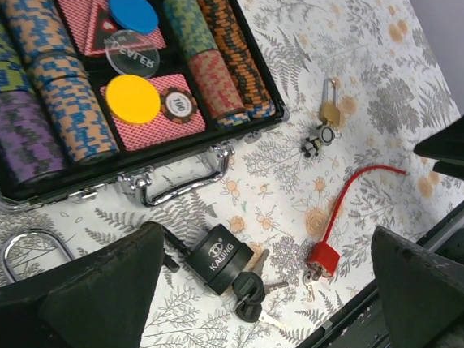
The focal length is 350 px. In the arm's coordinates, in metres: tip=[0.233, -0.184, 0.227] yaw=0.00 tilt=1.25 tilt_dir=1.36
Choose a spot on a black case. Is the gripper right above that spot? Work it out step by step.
Black case: pixel (124, 169)
Going straight down, the gripper lands at: (141, 269)
Gap right in the picture ≈ -0.033 m
Gap up in the picture ≈ 0.081 m
Picture right, in the arm's axes = (cos(yaw), sin(yaw)) = (cos(0.00), sin(0.00)) = (1.000, 0.000)
Picture up, in the arm's axes = (-sin(yaw), cos(yaw)) = (0.000, 1.000)
Move = gap right × picture right + gap up × picture up = -0.033 × (1.000, 0.000) + 0.081 × (0.000, 1.000) = (-0.033, 0.081) m
New position = tip + move = (0.233, -0.184) + (-0.033, 0.081) = (0.200, -0.103) m
Length of the move = √((-0.033)² + 0.081²) = 0.087 m
Lined up (within 0.02 m)? 0.087 ≥ 0.02, so no
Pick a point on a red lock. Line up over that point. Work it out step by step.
Red lock: pixel (323, 259)
Going straight down, the gripper lands at: (141, 269)
Gap right in the picture ≈ 0.204 m
Gap up in the picture ≈ 0.021 m
Picture right, in the arm's axes = (cos(yaw), sin(yaw)) = (cos(0.00), sin(0.00)) = (1.000, 0.000)
Picture up, in the arm's axes = (-sin(yaw), cos(yaw)) = (0.000, 1.000)
Move = gap right × picture right + gap up × picture up = 0.204 × (1.000, 0.000) + 0.021 × (0.000, 1.000) = (0.204, 0.021) m
New position = tip + move = (0.233, -0.184) + (0.204, 0.021) = (0.437, -0.163) m
Length of the move = √(0.204² + 0.021²) = 0.205 m
Lined up to begin with (within 0.02 m)? 0.205 ≥ 0.02, so no
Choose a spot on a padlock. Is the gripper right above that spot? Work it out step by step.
Padlock: pixel (330, 113)
Going straight down, the gripper lands at: (141, 269)
Gap right in the picture ≈ 0.234 m
Gap up in the picture ≈ 0.230 m
Picture right, in the arm's axes = (cos(yaw), sin(yaw)) = (cos(0.00), sin(0.00)) = (1.000, 0.000)
Picture up, in the arm's axes = (-sin(yaw), cos(yaw)) = (0.000, 1.000)
Move = gap right × picture right + gap up × picture up = 0.234 × (1.000, 0.000) + 0.230 × (0.000, 1.000) = (0.234, 0.230) m
New position = tip + move = (0.233, -0.184) + (0.234, 0.230) = (0.467, 0.046) m
Length of the move = √(0.234² + 0.230²) = 0.328 m
Lined up (within 0.02 m)? 0.328 ≥ 0.02, so no
